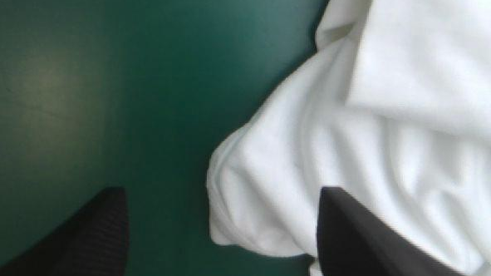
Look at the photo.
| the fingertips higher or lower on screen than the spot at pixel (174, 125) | lower |
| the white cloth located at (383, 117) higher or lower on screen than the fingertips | higher |
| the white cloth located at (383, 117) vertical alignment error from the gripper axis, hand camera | 7 mm up |
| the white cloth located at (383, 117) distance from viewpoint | 173 mm |
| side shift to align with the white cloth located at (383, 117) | 67 mm to the right |
